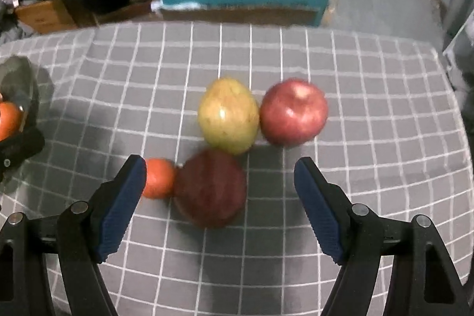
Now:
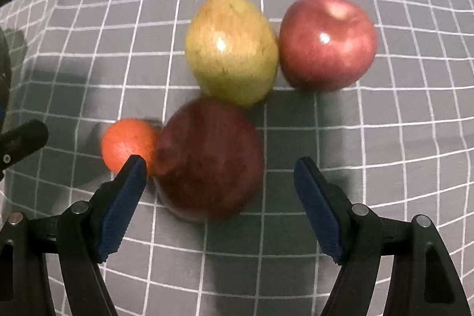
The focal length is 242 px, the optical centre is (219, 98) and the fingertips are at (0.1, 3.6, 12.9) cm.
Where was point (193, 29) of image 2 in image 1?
[206, 104]
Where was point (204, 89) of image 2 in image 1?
[209, 142]
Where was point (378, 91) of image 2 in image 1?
[331, 145]
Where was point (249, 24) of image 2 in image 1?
[242, 102]
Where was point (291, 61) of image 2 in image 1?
[267, 127]
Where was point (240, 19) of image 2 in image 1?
[236, 99]
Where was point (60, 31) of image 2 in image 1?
[89, 80]
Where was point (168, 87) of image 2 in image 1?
[179, 137]
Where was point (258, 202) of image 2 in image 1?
[241, 219]
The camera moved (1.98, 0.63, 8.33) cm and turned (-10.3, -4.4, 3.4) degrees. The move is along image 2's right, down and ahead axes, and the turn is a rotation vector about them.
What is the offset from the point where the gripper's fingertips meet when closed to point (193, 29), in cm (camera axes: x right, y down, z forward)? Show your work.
Match in image 1: (206, 104)
Lens distortion: small
With the camera's turn undone = (206, 104) rotated by (10.3, 4.4, -3.4) degrees = (224, 60)
Parallax in x = 224 - 193 = 31 px
Pixels from centre = 224 - 219 = 5 px
Depth = (focal length · move right - pixels from centre · move ahead) / parallax = (242 · 1.98 - 5 · 8.33) / 31 = (479.16 - 41.65) / 31 = 437.51 / 31 = 14.1 cm
Right of the camera ≈ -1.6 cm
Down from the camera ≈ -4.2 cm
From the fingertips = (right, down, depth) - fingertips = (-1.6, -4.2, 14.1) - (0.1, 3.6, 12.9) = (-1.7, -7.8, 1.2) cm
Between the fingers? no
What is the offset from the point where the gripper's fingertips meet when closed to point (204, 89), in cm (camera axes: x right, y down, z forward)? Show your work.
Match in image 1: (209, 142)
Lens distortion: small
With the camera's turn undone = (209, 142) rotated by (10.3, 4.4, -3.4) degrees = (229, 98)
Parallax in x = 229 - 204 = 25 px
Pixels from centre = 229 - 219 = 10 px
Depth = (focal length · move right - pixels from centre · move ahead) / parallax = (242 · 1.98 - 10 · 8.33) / 25 = (479.16 - 83.3) / 25 = 395.86 / 25 = 15.8 cm
Right of the camera = (x - centre x) · depth / focal length = (204 - 219) · 15.8 / 242 = -1.0 cm
Down from the camera = (y - centre y) · depth / focal length = (89 - 98) · 15.8 / 242 = -0.6 cm
From the fingertips = (right, down, depth) - fingertips = (-1.0, -0.6, 15.8) - (0.1, 3.6, 12.9) = (-1.1, -4.2, 2.9) cm
Between the fingers? no
